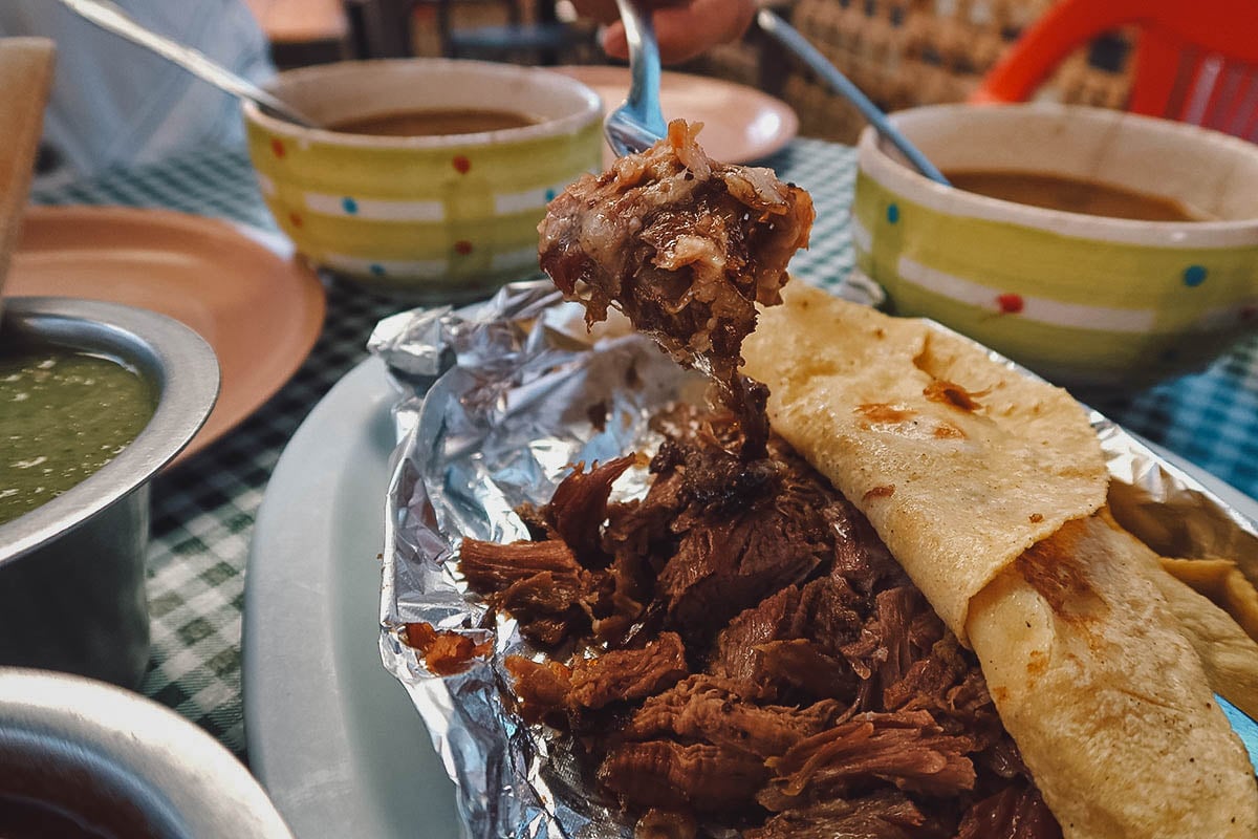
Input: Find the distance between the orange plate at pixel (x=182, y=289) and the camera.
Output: 397 mm
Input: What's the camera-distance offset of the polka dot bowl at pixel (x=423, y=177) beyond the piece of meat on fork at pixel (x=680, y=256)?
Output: 114 mm
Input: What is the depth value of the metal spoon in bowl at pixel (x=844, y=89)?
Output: 396 mm
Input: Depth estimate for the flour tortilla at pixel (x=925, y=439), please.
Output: 292 mm
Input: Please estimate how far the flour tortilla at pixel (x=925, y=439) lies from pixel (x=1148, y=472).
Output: 59 mm
